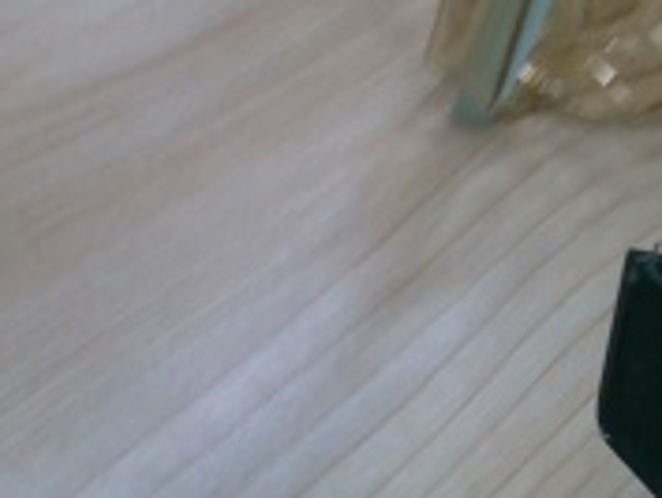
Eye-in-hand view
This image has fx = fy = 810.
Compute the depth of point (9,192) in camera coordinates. Estimated at 19.7 centimeters.
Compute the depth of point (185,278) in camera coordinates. Estimated at 19.3 centimeters.
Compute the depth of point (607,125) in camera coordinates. Estimated at 23.5 centimeters.
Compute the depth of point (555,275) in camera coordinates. Estimated at 20.9 centimeters.
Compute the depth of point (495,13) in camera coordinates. Estimated at 18.0 centimeters.
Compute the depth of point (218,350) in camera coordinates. Estimated at 18.5 centimeters.
